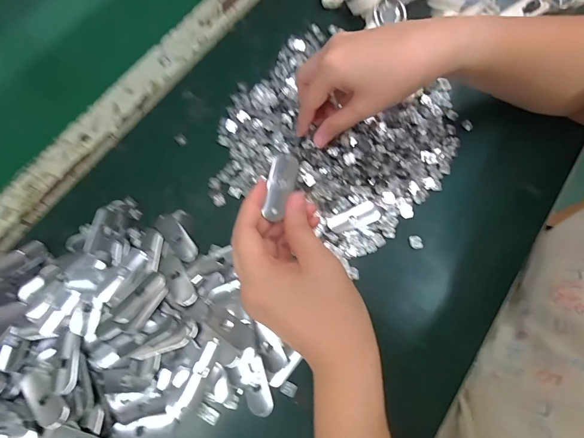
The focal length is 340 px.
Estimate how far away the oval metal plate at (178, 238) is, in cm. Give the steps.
Edges: (160, 216), (194, 260)
Real size: about 5.2 cm
Size in pixels = sqrt((194 - 160)^2 + (260 - 216)^2) = 56 px
Depth = focal length * real size / size in pixels = 340 * 5.2 / 56 = 31.6 cm
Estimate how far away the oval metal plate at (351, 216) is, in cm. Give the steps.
Edges: (330, 230), (378, 208)
Real size: about 5.0 cm
Size in pixels = sqrt((378 - 330)^2 + (230 - 208)^2) = 53 px
Depth = focal length * real size / size in pixels = 340 * 5.0 / 53 = 32.1 cm
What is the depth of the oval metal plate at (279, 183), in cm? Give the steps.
Edges: (288, 154), (271, 221)
Real size: about 5.0 cm
Size in pixels = sqrt((288 - 271)^2 + (221 - 154)^2) = 69 px
Depth = focal length * real size / size in pixels = 340 * 5.0 / 69 = 24.6 cm
